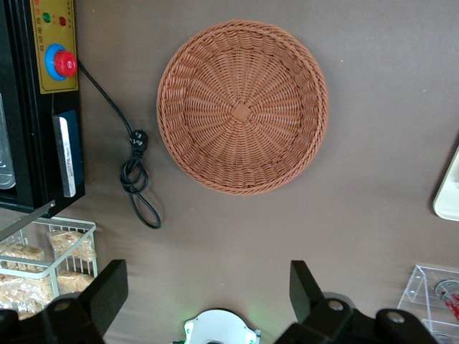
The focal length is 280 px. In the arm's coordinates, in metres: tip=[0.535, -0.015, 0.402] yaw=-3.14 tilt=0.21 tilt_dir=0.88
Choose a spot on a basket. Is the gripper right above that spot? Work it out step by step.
Basket: at (242, 105)
Spot straight below the gripper: (251, 137)
Gap right in the picture: about -0.017 m
Gap up in the picture: about 0.059 m
Picture right, in the arm's axes = (cos(yaw), sin(yaw)) = (cos(-3.14), sin(-3.14)) = (-1.000, -0.002)
Picture up, in the arm's axes = (-sin(yaw), cos(yaw)) = (0.002, -1.000)
Move = gap right * picture right + gap up * picture up = -0.017 * (-1.000, -0.002) + 0.059 * (0.002, -1.000) = (0.017, -0.059) m
New position = tip + move = (0.535, -0.015) + (0.017, -0.059) = (0.552, -0.074) m
Distance to move = sqrt(0.017^2 + (-0.059)^2) = 0.061 m
Lined up (within 0.02 m)? 0.061 >= 0.02, so no
